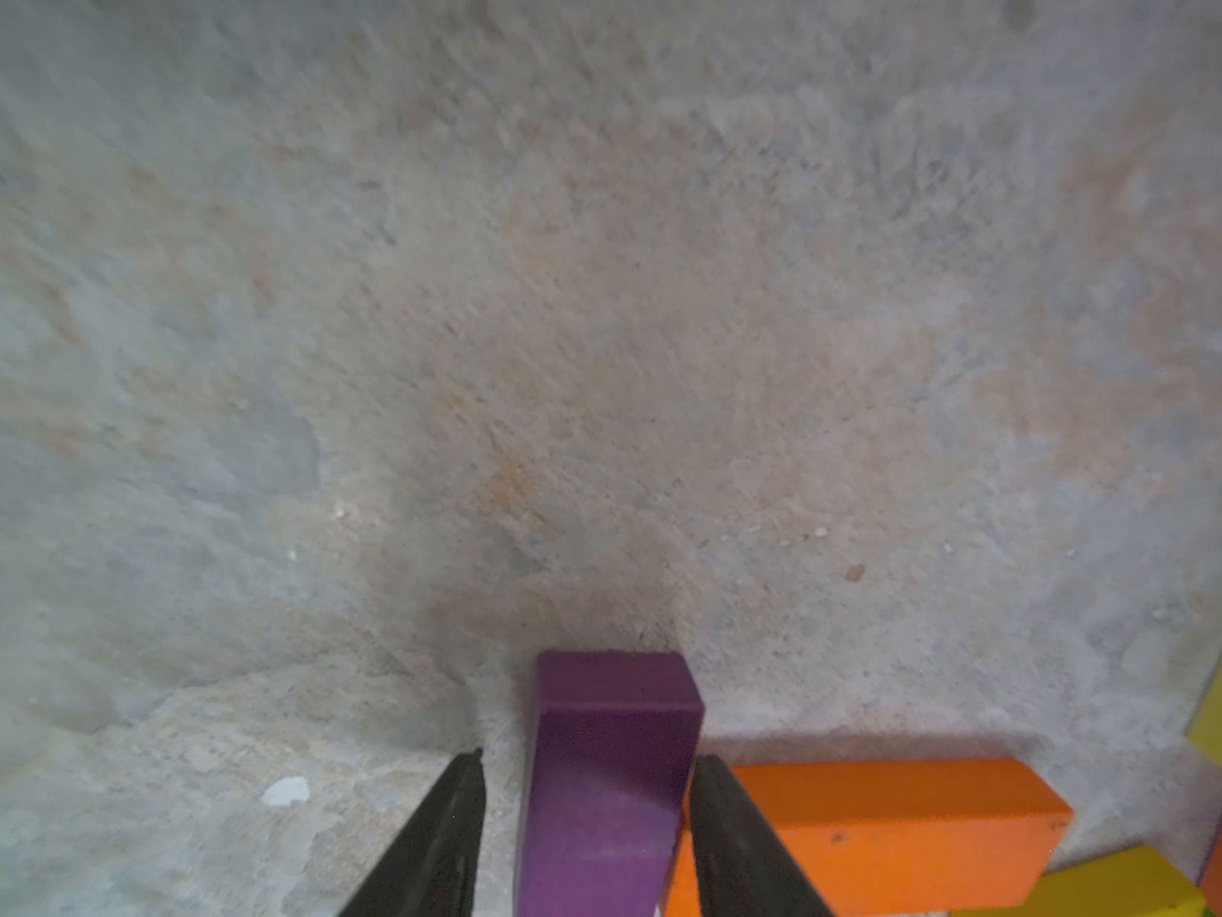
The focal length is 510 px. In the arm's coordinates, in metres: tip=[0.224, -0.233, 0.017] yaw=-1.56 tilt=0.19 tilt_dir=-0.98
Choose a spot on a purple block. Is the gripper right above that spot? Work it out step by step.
Purple block: at (606, 794)
Spot straight below the gripper: (590, 772)
Offset right in the image ≈ 0.001 m
Offset up in the image ≈ 0.006 m (as if seen from straight overhead; perspective puts the point's pixel below the landing spot)
Image right, in the arm's axes = (cos(yaw), sin(yaw)) = (cos(-1.56), sin(-1.56)) = (0.011, -1.000)
Image up, in the arm's axes = (-sin(yaw), cos(yaw)) = (1.000, 0.011)
Move = offset right * image right + offset up * image up = 0.001 * (0.011, -1.000) + 0.006 * (1.000, 0.011) = (0.006, -0.001) m
Target = tip + move = (0.224, -0.233) + (0.006, -0.001) = (0.230, -0.234) m
Distance to move = sqrt(0.006^2 + (-0.001)^2) = 0.006 m
Lined up (within 0.02 m)? 0.006 < 0.02, so yes
